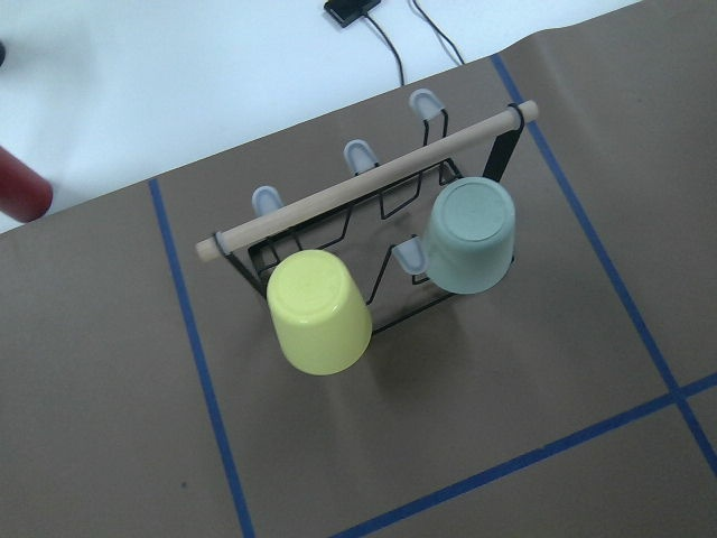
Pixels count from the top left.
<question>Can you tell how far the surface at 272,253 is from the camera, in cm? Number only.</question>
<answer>53.3</answer>
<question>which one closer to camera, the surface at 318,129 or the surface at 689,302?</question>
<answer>surface at 689,302</answer>
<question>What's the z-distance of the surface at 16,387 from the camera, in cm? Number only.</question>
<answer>51.0</answer>
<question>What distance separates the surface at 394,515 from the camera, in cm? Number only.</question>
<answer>45.9</answer>
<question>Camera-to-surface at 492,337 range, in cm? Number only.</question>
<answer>49.8</answer>
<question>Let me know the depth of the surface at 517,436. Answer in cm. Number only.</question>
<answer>47.2</answer>
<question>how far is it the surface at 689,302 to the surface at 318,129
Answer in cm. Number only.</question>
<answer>41.4</answer>
